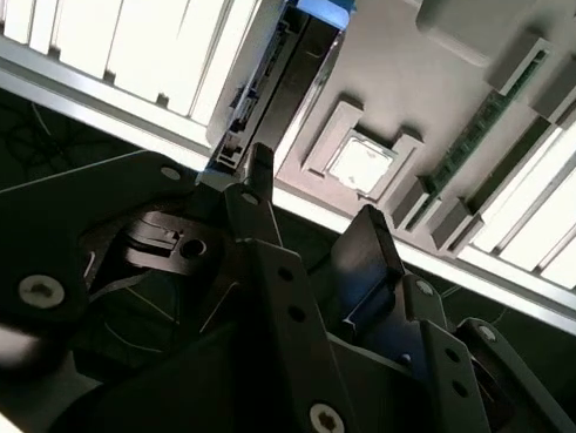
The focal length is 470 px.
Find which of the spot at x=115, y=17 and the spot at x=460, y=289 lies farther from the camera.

The spot at x=460, y=289

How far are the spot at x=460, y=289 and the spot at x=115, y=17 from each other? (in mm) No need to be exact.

~1359 mm

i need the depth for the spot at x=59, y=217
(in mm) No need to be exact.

~78 mm

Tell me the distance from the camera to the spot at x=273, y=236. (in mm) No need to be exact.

~105 mm

